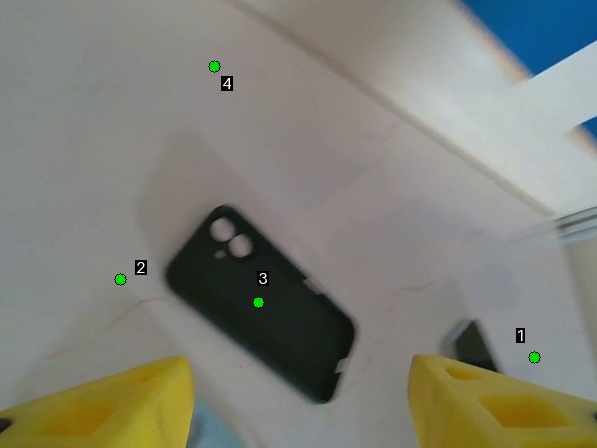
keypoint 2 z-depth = 0.225 m
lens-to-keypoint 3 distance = 0.273 m
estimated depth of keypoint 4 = 0.329 m
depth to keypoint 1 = 0.500 m
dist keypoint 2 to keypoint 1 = 0.508 m
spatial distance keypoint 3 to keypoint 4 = 0.198 m
